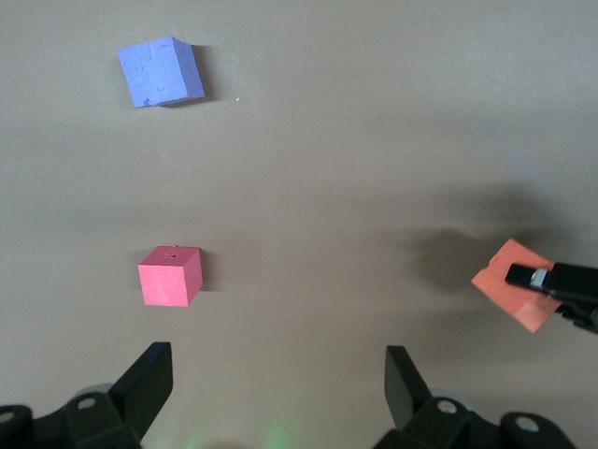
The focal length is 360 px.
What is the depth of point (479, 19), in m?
0.390
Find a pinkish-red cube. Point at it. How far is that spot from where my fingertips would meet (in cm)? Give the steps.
Where the fingertips would meet: at (279, 365), depth ≈ 16.4 cm
Pinkish-red cube: at (171, 280), depth ≈ 46.1 cm
Ahead = object depth − fingertip depth = 46.1 − 16.4 = 29.7 cm
Right of the fingertips ≈ -15.6 cm
Down from the fingertips ≈ 0.4 cm
Straight-line distance = √(ahead² + right² + down²) = √(29.7² + (-15.6)² + 0.4²) = 33.6 cm
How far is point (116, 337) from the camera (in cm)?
56.9
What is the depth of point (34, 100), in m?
0.450
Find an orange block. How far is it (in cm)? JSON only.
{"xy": [530, 308], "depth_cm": 34.9}
